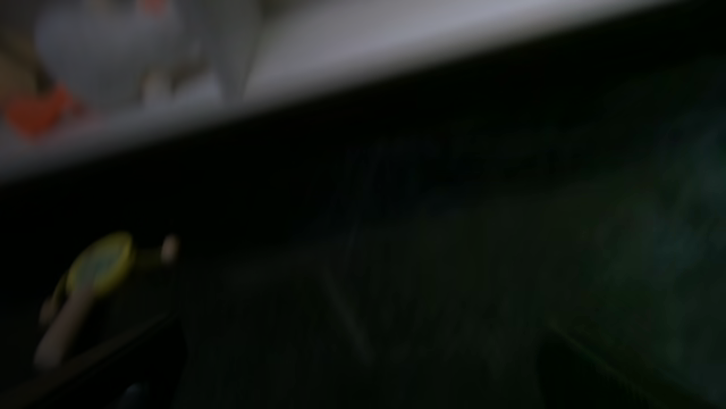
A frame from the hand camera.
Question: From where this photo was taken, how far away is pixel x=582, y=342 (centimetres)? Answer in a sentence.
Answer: The depth of pixel x=582, y=342 is 8.3 centimetres.

